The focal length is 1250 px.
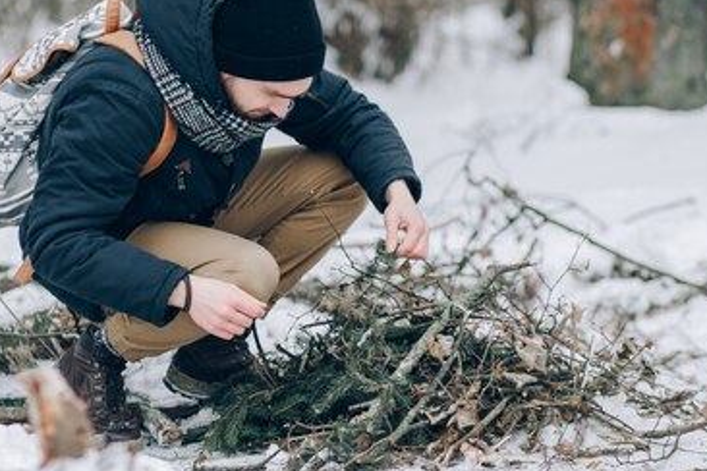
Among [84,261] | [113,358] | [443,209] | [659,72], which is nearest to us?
[84,261]

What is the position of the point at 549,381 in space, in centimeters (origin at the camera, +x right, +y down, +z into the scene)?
(47, 35, 300)

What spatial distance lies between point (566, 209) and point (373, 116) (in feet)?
6.61

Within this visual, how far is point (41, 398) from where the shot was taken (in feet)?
5.73

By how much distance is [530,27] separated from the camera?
36.7 feet

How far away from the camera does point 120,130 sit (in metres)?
2.75

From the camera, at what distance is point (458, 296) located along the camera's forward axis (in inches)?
132

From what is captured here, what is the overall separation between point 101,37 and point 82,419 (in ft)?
4.55

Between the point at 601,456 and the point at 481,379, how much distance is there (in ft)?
1.18

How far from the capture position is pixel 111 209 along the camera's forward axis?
2753mm

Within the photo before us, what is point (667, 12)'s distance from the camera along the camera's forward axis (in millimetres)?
7364

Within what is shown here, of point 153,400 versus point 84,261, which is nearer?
point 84,261

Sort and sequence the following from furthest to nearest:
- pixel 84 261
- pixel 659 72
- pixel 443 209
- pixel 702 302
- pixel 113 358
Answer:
pixel 659 72, pixel 443 209, pixel 702 302, pixel 113 358, pixel 84 261

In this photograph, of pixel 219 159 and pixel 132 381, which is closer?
pixel 219 159

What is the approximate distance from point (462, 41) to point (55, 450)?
28.2ft

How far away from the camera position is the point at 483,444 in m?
2.84

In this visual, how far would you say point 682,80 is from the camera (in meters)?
7.50

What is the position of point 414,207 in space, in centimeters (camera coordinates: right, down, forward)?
(16, -7, 322)

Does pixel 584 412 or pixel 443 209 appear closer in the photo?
pixel 584 412

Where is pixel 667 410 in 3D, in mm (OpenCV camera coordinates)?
(763, 425, 3010)

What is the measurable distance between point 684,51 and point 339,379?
16.4 feet

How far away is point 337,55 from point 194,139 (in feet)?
21.7

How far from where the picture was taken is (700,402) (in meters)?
3.30
